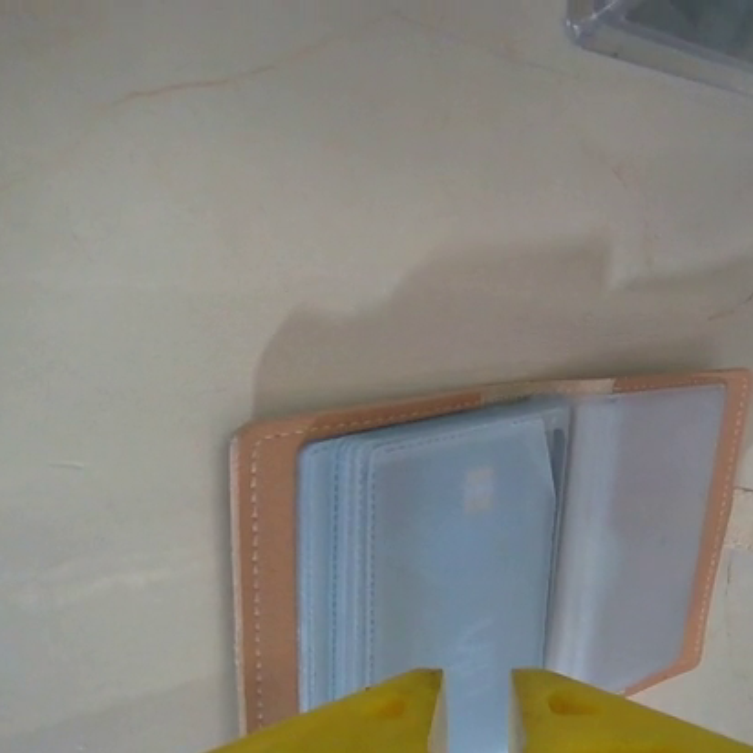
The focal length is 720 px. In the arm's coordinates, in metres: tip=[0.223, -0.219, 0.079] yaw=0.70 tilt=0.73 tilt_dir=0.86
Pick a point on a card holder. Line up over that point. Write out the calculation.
Card holder: pixel (483, 549)
Where the gripper would land: (270, 547)
Gap right in the image ≈ 0.045 m
Gap up in the image ≈ -0.013 m
Image right, in the arm's axes = (cos(yaw), sin(yaw)) = (cos(0.70), sin(0.70)) = (0.765, 0.644)
Image up, in the arm's axes = (-sin(yaw), cos(yaw)) = (-0.644, 0.765)
Move = gap right · image right + gap up · image up = 0.045 · (0.765, 0.644) + (-0.013) · (-0.644, 0.765) = (0.043, 0.019) m
Target = tip + move = (0.223, -0.219) + (0.043, 0.019) = (0.266, -0.200) m
Length of the move = √(0.043² + 0.019²) = 0.047 m
Lined up before moving (within 0.02 m)? 0.047 ≥ 0.02, so no
